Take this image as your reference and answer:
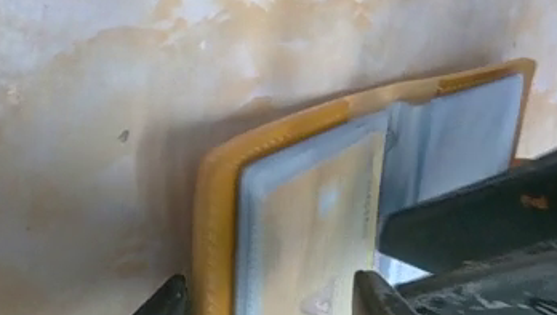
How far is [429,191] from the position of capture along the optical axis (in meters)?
0.21

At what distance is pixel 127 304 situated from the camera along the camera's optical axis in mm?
146

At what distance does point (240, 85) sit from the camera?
15.4 centimetres

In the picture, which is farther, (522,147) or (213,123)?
(522,147)

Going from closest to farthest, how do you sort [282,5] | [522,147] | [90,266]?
[90,266] → [282,5] → [522,147]

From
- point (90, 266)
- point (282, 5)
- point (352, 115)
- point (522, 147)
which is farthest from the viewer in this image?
point (522, 147)

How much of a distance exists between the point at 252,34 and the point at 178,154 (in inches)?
1.22

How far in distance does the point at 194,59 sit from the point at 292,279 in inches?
2.35

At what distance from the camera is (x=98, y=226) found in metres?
0.14

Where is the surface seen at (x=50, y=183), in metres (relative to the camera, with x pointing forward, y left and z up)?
(0.124, 0.041, -0.005)

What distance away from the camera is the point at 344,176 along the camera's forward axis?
17.6 cm

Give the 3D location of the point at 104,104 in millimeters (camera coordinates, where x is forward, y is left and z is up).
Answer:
(129, 32, 10)

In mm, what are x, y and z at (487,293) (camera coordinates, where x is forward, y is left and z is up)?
(150, -46, -30)

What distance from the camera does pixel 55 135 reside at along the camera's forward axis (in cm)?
12.3

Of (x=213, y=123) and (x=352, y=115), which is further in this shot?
(x=352, y=115)

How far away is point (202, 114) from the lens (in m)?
0.15

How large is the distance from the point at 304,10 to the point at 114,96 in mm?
54

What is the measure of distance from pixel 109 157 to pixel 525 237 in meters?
0.12

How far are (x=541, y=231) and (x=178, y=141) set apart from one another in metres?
0.11

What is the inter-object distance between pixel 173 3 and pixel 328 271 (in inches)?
3.28

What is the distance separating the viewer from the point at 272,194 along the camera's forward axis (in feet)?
0.50

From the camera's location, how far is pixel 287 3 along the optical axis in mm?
158
